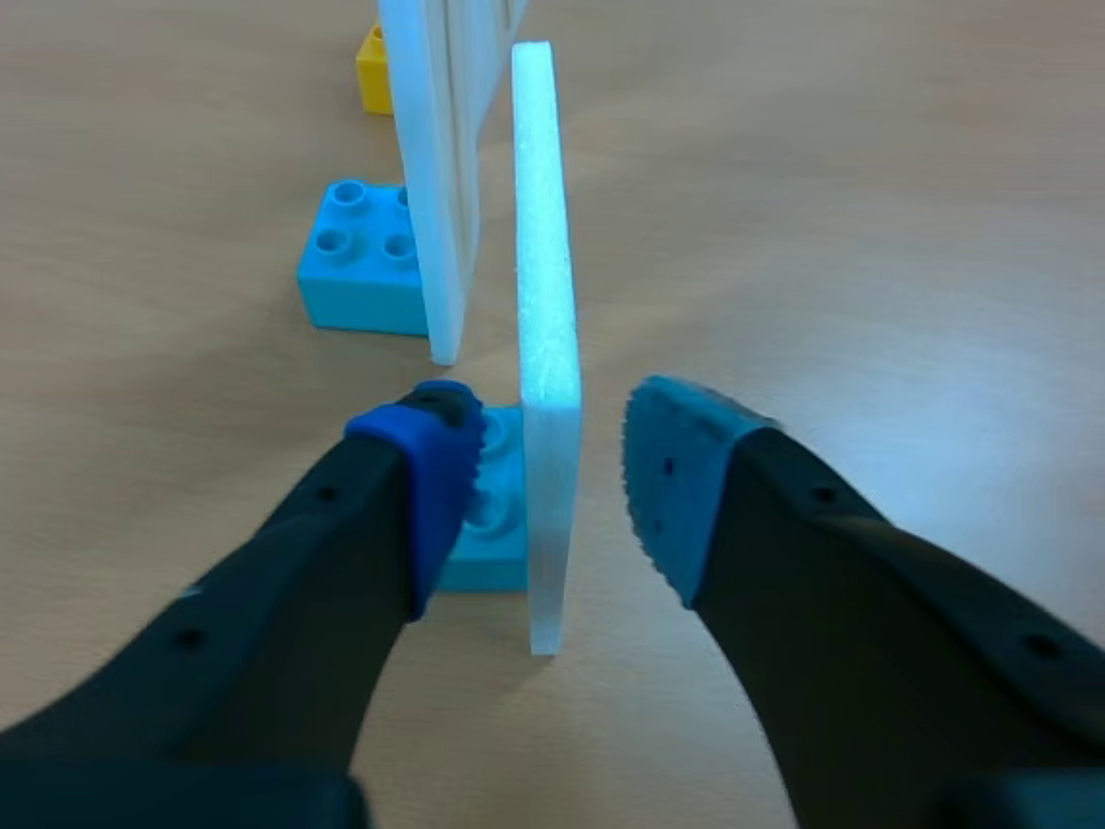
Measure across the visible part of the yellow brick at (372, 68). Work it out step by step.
Actual size ≈ 2.2 cm
Edges: (369, 36), (377, 113)
Apparent size = √((377 - 369)² + (113 - 36)²) = 77 px
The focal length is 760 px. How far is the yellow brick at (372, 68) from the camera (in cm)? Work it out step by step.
Depth = focal length × actual size / apparent size = 760 × 2.2 / 77 = 21.7 cm
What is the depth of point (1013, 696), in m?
0.065
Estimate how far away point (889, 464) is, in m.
0.168
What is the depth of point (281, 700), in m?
0.080
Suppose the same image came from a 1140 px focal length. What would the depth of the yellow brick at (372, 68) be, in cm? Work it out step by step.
Depth = focal length × actual size / apparent size = 1140 × 2.2 / 77 = 32.6 cm
